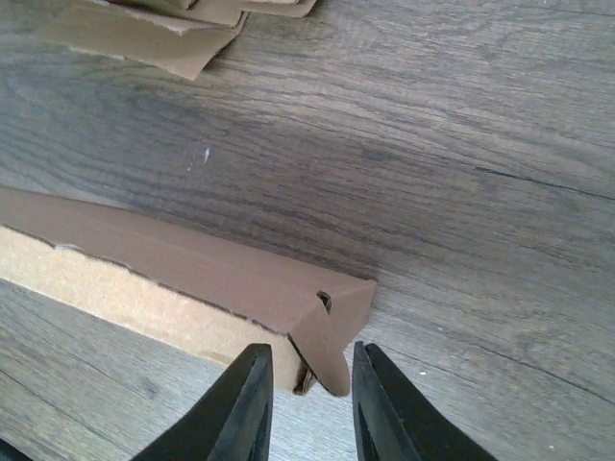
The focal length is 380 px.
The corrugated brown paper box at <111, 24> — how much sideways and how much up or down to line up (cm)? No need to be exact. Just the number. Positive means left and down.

16, -10

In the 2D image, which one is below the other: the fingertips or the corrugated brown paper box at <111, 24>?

the fingertips

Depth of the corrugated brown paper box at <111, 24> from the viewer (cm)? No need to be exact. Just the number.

30

